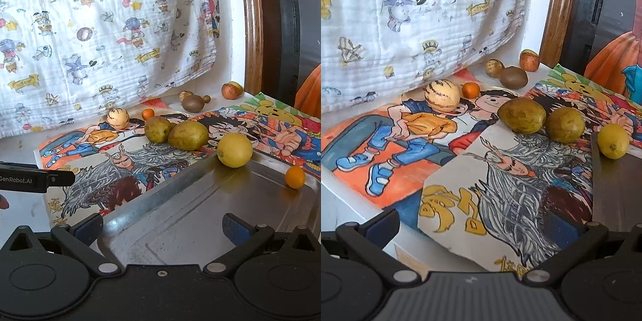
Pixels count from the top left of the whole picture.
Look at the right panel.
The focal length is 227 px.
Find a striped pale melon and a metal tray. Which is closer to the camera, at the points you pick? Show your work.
Striped pale melon: pixel (441, 95), depth: about 31.6 cm
Metal tray: pixel (632, 188), depth: about 25.7 cm
Compare the depths: 25.7 < 31.6
Closer: metal tray
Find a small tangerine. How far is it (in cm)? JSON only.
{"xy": [471, 90], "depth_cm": 39.2}
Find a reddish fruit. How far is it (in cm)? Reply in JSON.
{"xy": [529, 61], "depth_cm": 62.2}
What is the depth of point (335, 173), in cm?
19.9
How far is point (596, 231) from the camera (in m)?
0.079
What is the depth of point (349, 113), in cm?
26.4
